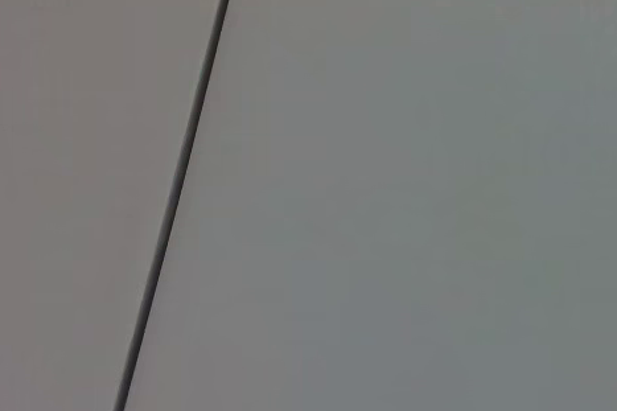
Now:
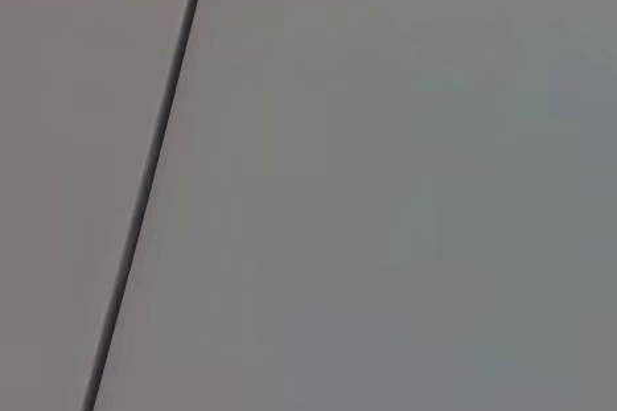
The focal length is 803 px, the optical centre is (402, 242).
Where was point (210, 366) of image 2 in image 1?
[245, 325]
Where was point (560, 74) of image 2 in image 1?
[574, 55]
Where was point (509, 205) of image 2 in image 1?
[524, 177]
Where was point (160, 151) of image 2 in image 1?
[198, 126]
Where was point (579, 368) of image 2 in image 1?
[588, 327]
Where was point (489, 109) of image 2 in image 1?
[506, 87]
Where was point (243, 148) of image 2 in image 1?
[276, 124]
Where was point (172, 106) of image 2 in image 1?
[209, 85]
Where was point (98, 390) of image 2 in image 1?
[141, 347]
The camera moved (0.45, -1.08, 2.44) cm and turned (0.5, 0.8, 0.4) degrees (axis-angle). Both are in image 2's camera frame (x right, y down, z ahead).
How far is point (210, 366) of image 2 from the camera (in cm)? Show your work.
Match in image 1: (245, 325)
Lens distortion: small
Corrected for the turn = (245, 325) rotated by (-0.5, -0.8, -0.4) degrees = (234, 333)
Disparity in y = 333 − 366 = -33 px
Pixels from centre = 333 − 242 = 91 px
Depth = (focal length × move down − pixels from centre × move ahead) / disparity = (803 × (-1.08) − 91 × 2.44) / (-33) = (-867.24 − 222.04) / (-33) = -1089.28 / (-33) = 33.0 cm
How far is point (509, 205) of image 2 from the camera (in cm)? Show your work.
Match in image 1: (524, 177)
Lens distortion: small
Corrected for the turn = (524, 177) rotated by (-0.5, -0.8, -0.4) degrees = (512, 183)
Disparity in y = 183 − 205 = -22 px
Pixels from centre = 183 − 242 = -59 px
Depth = (focal length × move down − pixels from centre × move ahead) / disparity = (803 × (-1.08) − (-59) × 2.44) / (-22) = (-867.24 − (-143.96)) / (-22) = -723.28 / (-22) = 32.9 cm
